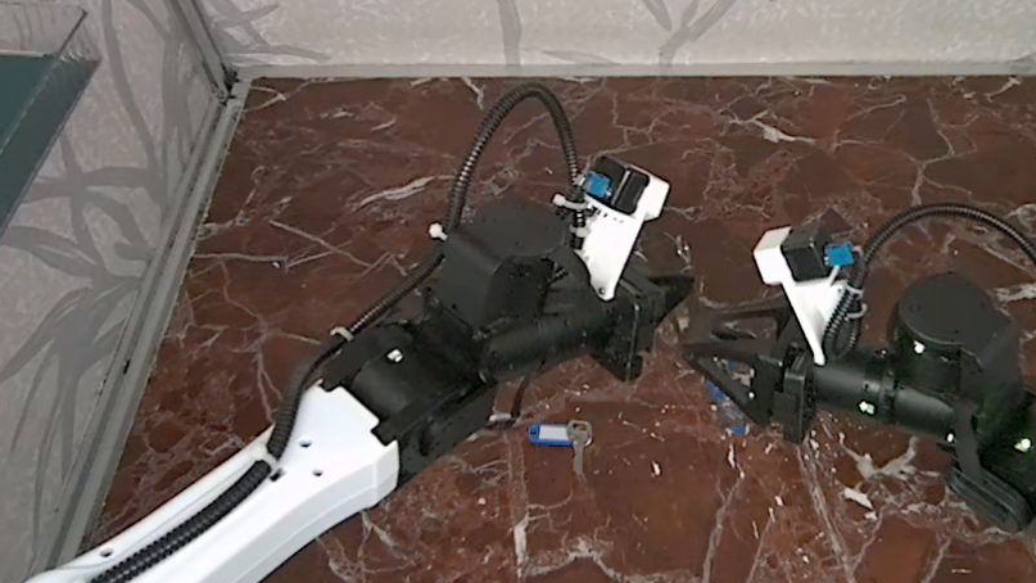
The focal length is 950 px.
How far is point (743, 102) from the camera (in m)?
1.22
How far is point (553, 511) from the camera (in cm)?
87.5
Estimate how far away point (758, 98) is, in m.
1.22
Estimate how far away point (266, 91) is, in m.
1.23
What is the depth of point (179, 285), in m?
1.05
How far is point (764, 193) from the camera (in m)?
1.12
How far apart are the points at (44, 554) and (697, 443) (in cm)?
63.1
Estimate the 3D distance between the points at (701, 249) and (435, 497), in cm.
38.6
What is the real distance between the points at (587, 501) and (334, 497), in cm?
41.8
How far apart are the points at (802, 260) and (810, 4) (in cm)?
65.7
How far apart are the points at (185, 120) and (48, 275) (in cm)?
33.1
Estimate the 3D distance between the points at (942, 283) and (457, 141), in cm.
71.2
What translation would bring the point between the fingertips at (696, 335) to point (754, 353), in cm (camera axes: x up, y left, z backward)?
0.0, -3.6, 6.6
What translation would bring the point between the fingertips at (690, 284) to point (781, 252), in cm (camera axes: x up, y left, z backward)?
3.5, -5.6, 9.7
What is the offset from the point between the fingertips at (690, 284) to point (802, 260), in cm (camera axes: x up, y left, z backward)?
3.1, -6.9, 10.6
